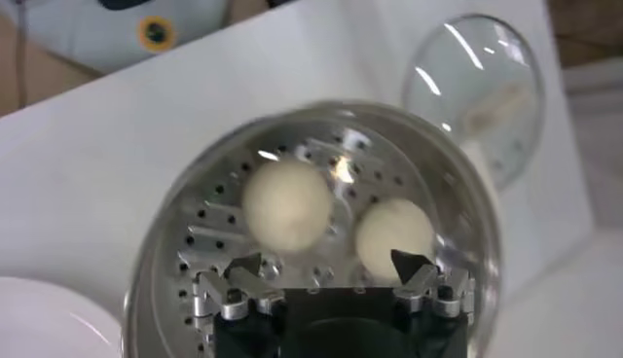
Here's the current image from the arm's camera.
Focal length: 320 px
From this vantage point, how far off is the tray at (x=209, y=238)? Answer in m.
0.267 m
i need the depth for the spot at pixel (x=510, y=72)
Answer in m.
0.545 m
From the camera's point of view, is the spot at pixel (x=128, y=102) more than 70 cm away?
no
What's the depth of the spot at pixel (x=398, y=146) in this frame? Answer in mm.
312 mm
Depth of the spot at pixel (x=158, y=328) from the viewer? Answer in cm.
25.3 cm
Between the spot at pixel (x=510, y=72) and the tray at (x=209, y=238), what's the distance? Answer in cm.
56.0 cm
